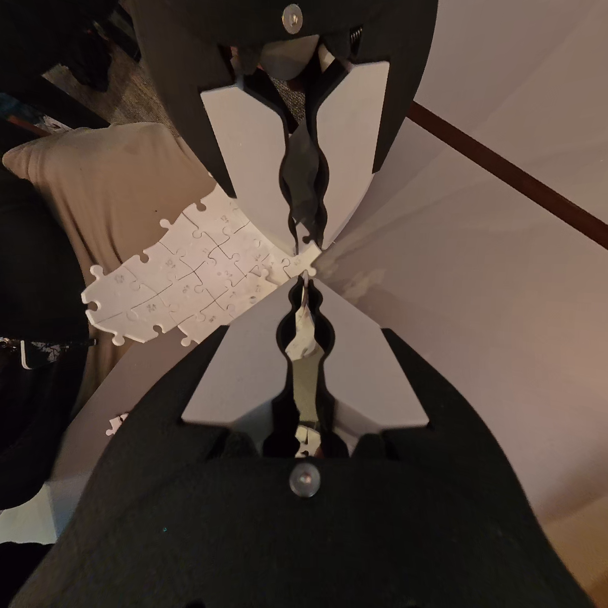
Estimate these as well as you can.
Question: Let me know the depth of the point at column 418, row 405.
[A] 3.8 centimetres
[B] 6.8 centimetres
Answer: [B] 6.8 centimetres

Question: Let me know the depth of the point at column 315, row 134.
[A] 4.9 centimetres
[B] 10.2 centimetres
Answer: [B] 10.2 centimetres

Question: Let me know the depth of the point at column 395, row 185.
[A] 15.5 centimetres
[B] 25.4 centimetres
Answer: [A] 15.5 centimetres

